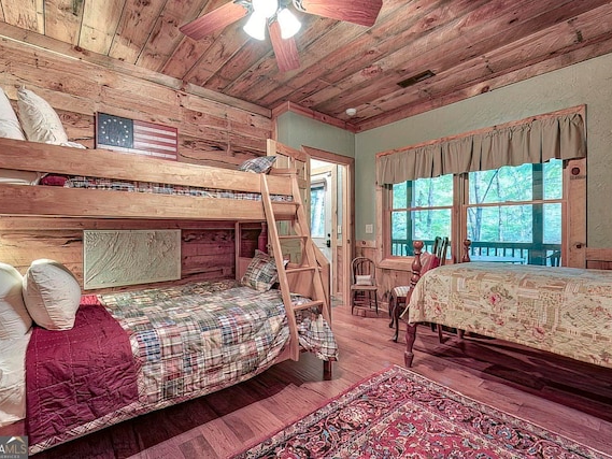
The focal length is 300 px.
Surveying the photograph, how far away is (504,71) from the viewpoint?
296 cm

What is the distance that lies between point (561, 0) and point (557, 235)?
1895mm

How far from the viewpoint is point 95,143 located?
104 inches

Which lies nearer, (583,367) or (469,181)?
(583,367)

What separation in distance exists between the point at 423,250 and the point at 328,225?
1665 mm

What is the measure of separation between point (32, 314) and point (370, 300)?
11.1 feet

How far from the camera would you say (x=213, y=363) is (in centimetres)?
172

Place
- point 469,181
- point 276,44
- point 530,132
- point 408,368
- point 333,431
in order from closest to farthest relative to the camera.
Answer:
point 333,431 < point 276,44 < point 408,368 < point 530,132 < point 469,181

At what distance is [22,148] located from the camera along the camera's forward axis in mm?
1423

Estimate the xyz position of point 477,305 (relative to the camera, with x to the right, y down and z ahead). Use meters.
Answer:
(1.15, 0.51, 2.02)

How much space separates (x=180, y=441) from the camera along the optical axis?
5.21ft

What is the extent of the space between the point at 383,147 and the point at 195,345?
3.43 metres

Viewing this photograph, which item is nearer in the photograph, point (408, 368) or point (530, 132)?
point (408, 368)

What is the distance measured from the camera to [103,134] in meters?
2.69

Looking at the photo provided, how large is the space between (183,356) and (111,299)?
110 cm

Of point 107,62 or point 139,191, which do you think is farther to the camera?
point 107,62

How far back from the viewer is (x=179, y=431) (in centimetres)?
167

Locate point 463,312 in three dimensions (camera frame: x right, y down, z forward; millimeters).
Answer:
(1090, 576, 2090)

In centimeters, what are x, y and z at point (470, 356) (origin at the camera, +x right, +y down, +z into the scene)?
(142, 109, 259)

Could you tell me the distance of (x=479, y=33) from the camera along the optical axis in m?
2.37

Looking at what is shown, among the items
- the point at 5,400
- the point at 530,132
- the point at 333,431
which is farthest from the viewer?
the point at 530,132

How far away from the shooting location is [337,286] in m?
4.80

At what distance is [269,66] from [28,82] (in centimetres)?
197
